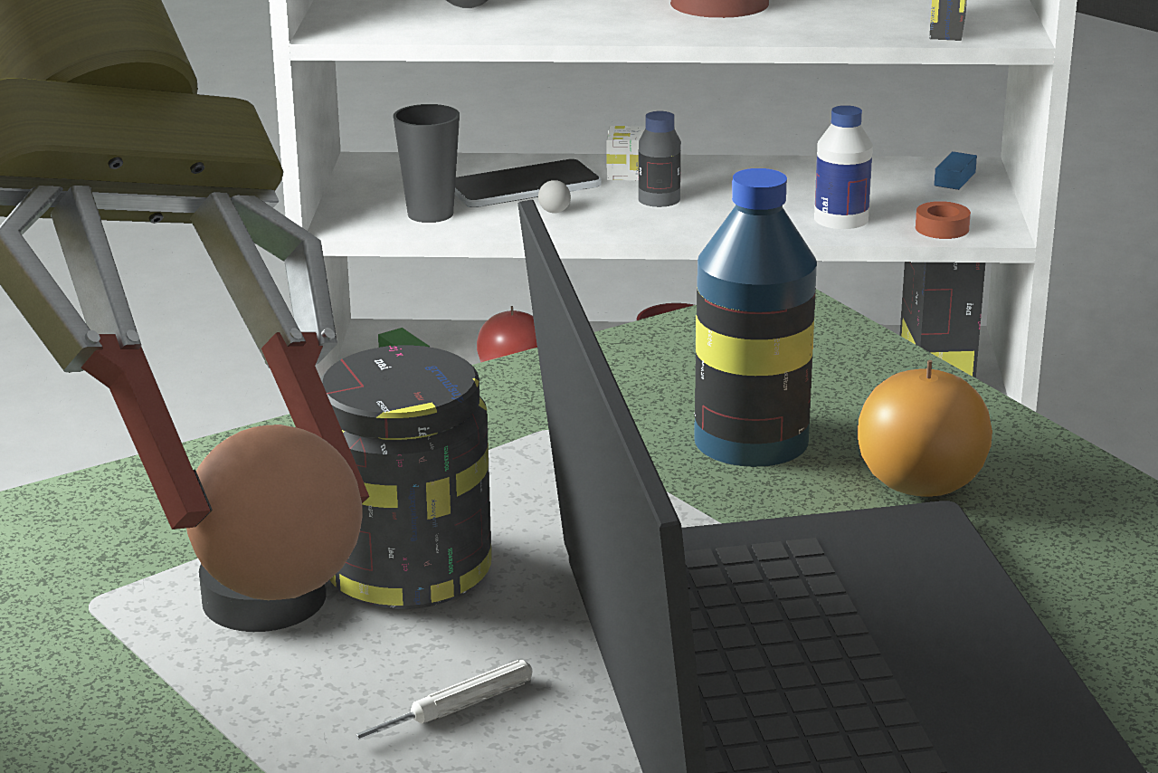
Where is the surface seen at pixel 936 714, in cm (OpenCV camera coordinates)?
(16.5, 15.1, 97.0)

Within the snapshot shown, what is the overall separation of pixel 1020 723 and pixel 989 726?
1.5 centimetres

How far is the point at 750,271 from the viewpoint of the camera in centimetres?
116.1

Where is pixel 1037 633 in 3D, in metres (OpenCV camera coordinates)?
(0.224, 0.120, 1.030)

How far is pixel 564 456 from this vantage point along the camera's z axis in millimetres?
1033

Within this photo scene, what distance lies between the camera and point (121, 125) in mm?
713

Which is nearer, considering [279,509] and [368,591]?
[279,509]

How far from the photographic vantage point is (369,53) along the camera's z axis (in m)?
2.013

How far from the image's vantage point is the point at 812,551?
1099 millimetres

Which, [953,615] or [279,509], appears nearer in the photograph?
[279,509]

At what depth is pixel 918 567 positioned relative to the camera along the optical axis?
1086 mm

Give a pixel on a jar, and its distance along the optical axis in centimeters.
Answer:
(414, 474), 103.6 centimeters

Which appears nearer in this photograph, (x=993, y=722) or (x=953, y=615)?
(x=993, y=722)

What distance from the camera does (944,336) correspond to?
2183 millimetres

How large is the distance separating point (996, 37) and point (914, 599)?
1.076 metres

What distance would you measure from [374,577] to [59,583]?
0.173 m

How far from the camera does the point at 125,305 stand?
2.237 ft

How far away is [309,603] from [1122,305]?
2.611 meters

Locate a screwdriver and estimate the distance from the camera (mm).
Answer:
(461, 695), 991 mm
